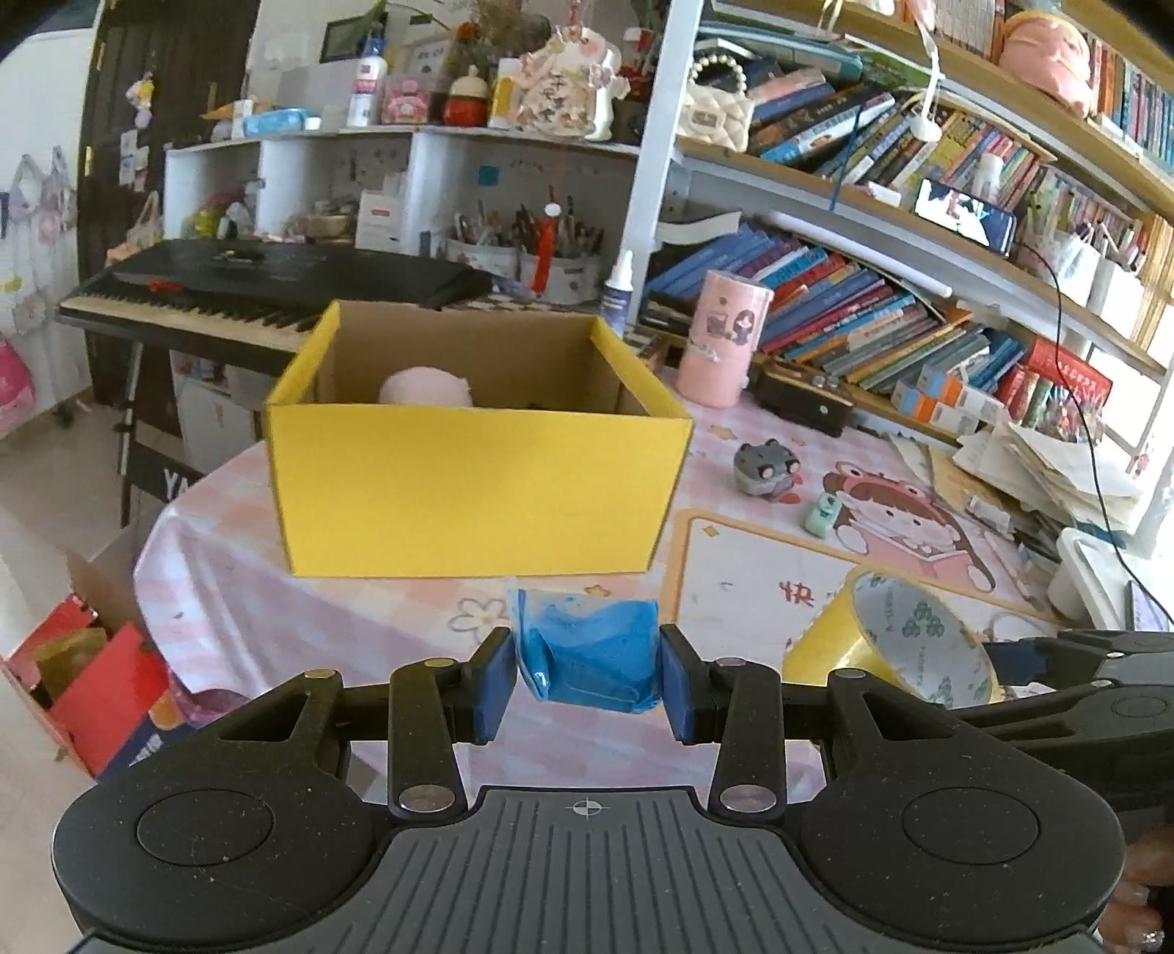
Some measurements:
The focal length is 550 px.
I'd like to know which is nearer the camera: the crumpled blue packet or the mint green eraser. That would be the crumpled blue packet.
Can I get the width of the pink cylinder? Best guess: 83 mm.
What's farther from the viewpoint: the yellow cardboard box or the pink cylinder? Looks like the pink cylinder.
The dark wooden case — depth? Close to 678 mm.
